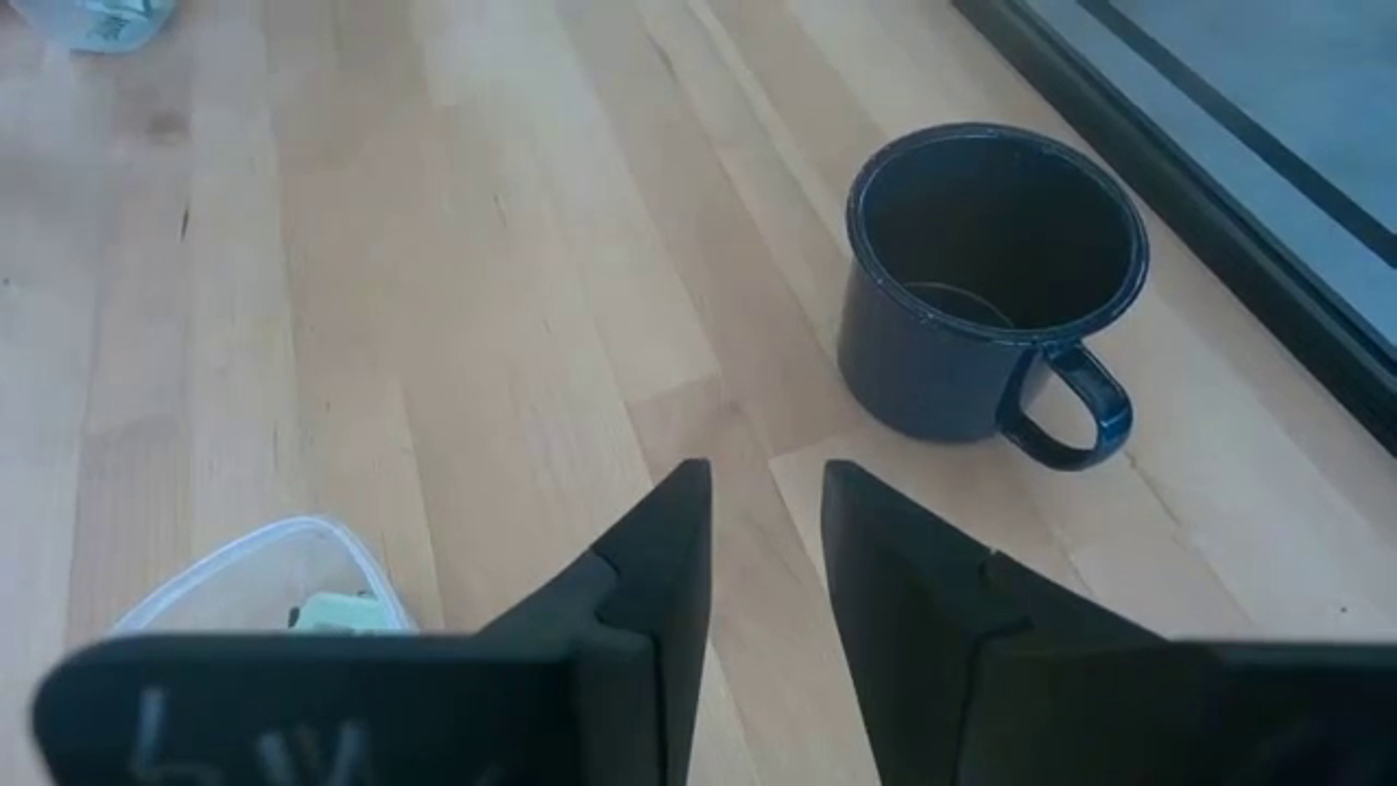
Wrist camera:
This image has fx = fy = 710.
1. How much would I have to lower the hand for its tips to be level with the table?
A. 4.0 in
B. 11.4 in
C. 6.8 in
C. 6.8 in
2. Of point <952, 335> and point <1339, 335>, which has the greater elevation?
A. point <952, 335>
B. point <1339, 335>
A. point <952, 335>
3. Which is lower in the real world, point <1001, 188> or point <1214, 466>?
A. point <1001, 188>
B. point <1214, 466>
B. point <1214, 466>
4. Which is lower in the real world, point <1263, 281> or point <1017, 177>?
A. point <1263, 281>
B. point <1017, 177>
A. point <1263, 281>
